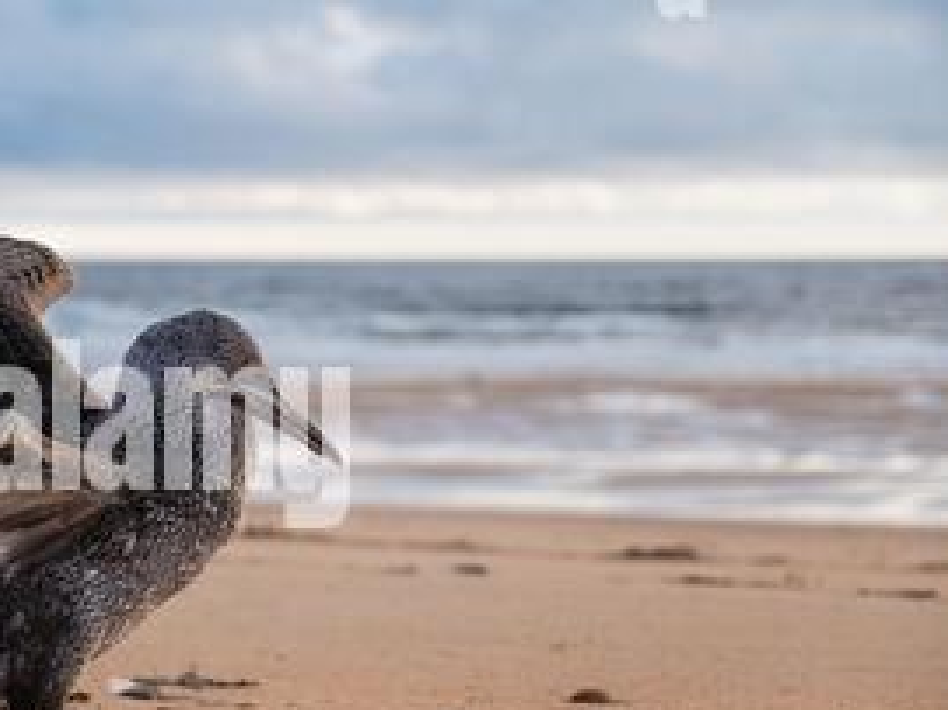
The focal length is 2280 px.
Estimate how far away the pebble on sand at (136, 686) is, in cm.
776.2
